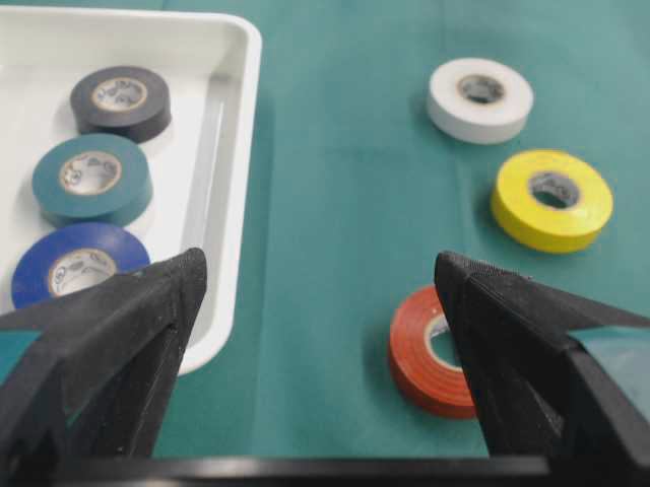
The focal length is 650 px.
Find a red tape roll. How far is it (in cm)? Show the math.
Position in the image: (427, 356)
Opposite edges: (403, 301), (442, 416)
Size in pixels = √((442 - 403)² + (416 - 301)²) = 121 px
Real size ≈ 6.4 cm
Depth = focal length · real size / size in pixels = 650 · 6.4 / 121 = 34.4 cm
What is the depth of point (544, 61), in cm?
53.0
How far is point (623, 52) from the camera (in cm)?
54.4
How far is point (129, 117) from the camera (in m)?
0.433
